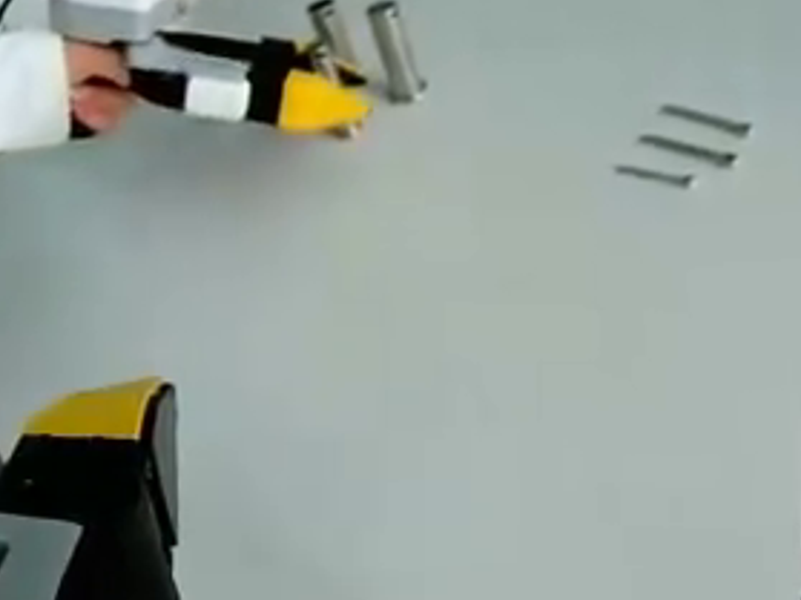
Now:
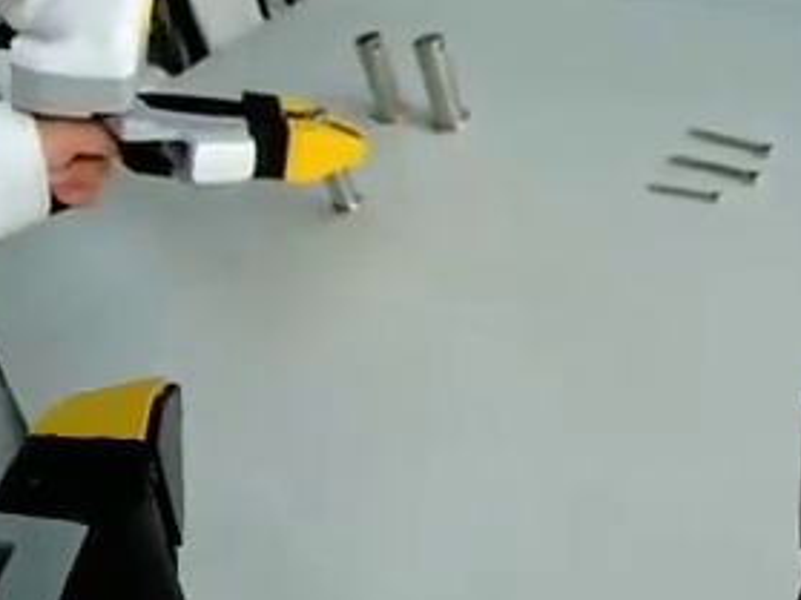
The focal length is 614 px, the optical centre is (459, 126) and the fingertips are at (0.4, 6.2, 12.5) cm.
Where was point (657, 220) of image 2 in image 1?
[631, 202]
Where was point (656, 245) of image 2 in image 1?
[630, 228]
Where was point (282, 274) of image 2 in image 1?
[251, 239]
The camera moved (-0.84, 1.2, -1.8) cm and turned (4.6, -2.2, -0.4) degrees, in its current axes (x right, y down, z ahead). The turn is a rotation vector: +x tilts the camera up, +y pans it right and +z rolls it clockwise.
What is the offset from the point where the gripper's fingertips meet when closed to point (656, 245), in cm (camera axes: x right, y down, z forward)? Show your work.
Same point in image 1: (630, 228)
Lens distortion: small
With the camera's turn undone = (630, 228) rotated by (-4.6, 2.2, 0.4) degrees = (658, 282)
Disparity in y = 282 - 245 = 37 px
Pixels from centre = 282 - 126 = 156 px
Depth = (focal length * move down - pixels from centre * move ahead) / disparity = (614 * 1.2 - 156 * (-1.8)) / 37 = (736.8 - (-280.8)) / 37 = 1017.6 / 37 = 27.5 cm
Right of the camera ≈ 9.3 cm
Down from the camera ≈ 5.6 cm
Offset = (right, down, depth) - fingertips = (9.3, 5.6, 27.5) - (0.4, 6.2, 12.5) = (8.9, -0.6, 15.0) cm
Would the fingertips close on that exact spot? no
